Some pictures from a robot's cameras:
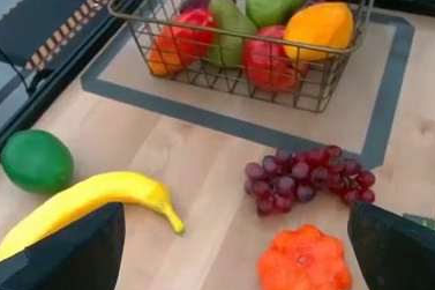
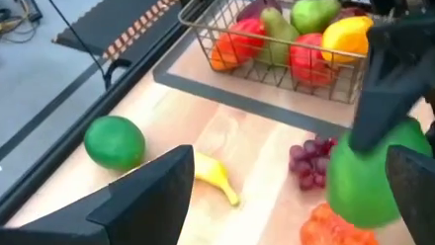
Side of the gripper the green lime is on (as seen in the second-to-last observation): left
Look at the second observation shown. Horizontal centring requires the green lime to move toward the right.
